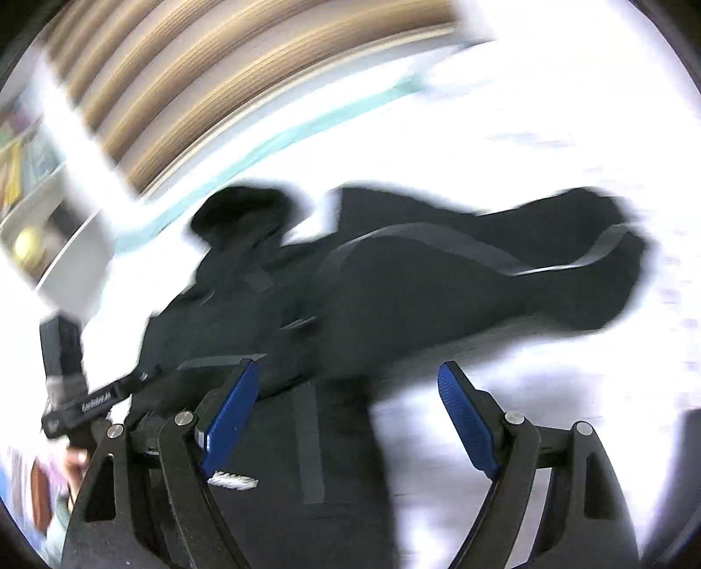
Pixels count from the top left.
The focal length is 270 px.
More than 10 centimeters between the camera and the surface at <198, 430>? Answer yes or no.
No.

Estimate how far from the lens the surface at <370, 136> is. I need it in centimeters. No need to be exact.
About 57 centimeters.

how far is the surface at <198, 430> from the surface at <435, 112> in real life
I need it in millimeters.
About 691 millimeters.

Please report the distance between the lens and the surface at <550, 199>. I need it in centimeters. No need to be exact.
About 25 centimeters.

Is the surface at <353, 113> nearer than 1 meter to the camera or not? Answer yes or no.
Yes.

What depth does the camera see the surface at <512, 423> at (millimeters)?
About 65 millimeters.

